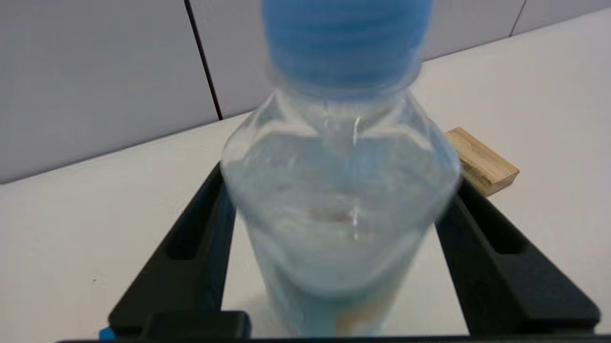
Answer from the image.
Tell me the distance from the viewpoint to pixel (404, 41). 343 millimetres
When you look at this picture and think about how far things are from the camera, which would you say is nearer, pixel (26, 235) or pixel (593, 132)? pixel (26, 235)
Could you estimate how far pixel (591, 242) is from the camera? 212 millimetres
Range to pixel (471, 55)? 407 millimetres
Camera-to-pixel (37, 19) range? 206 millimetres
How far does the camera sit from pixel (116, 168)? 276 millimetres
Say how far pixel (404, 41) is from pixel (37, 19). 323 millimetres
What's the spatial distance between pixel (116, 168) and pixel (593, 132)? 449 millimetres
